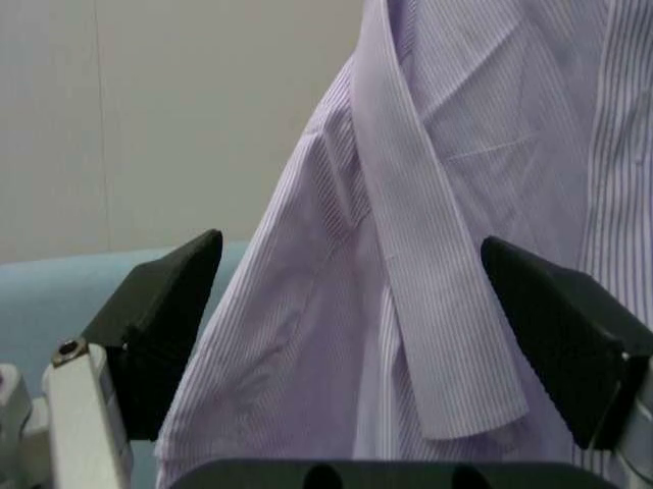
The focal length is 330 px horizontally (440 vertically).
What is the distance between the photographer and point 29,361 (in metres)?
0.459

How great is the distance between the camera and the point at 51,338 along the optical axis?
18.39 inches
